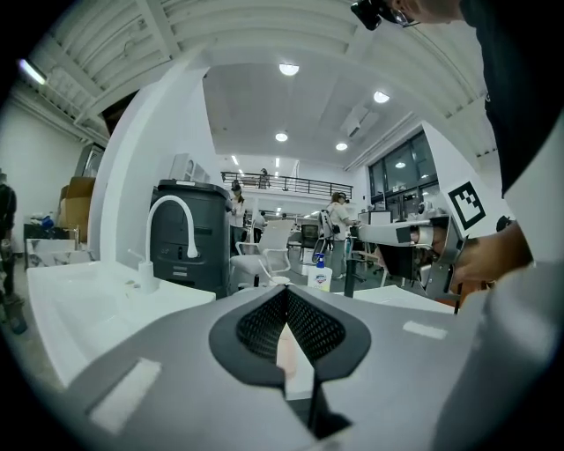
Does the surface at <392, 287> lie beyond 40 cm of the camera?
yes

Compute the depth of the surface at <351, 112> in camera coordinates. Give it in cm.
Roughly 359.0 cm from the viewpoint.

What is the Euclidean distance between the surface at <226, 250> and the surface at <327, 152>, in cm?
Approximately 708.4 cm.

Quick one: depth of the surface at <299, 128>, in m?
Around 5.149 m.

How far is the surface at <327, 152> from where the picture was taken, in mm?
About 6240 mm.

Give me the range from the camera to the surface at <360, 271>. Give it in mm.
2578 mm or so.

